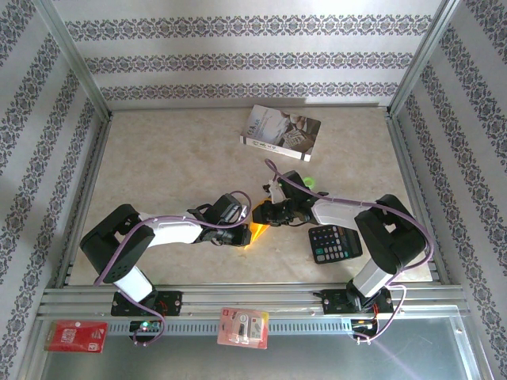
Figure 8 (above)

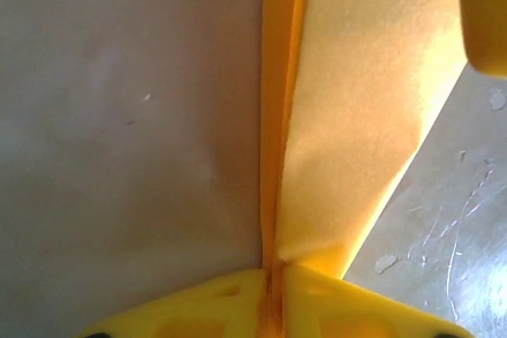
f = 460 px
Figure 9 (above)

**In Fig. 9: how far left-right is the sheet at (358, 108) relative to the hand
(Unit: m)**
0.017 m right or so.

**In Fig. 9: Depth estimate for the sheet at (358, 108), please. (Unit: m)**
That's 0.092 m.

